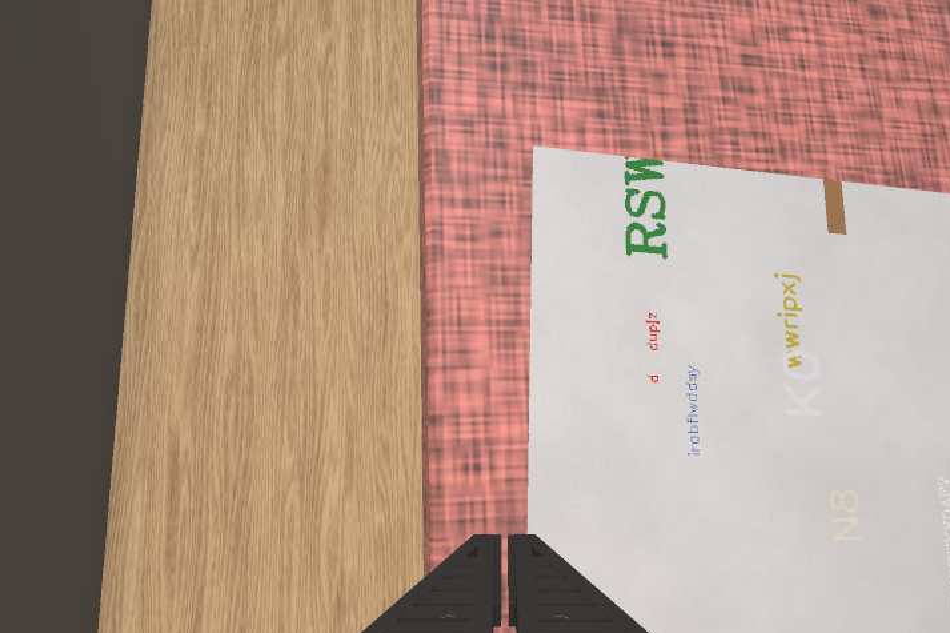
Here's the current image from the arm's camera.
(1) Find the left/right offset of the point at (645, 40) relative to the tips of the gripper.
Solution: right: 4.7 centimeters
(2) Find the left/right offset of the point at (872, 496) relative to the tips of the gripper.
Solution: right: 11.2 centimeters
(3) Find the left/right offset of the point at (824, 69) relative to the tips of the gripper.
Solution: right: 11.3 centimeters
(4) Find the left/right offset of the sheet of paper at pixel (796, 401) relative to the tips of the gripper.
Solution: right: 9.0 centimeters
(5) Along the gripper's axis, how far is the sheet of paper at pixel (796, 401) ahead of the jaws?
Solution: roughly 8.0 centimeters
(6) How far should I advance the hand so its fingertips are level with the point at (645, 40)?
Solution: roughly 11.1 centimeters
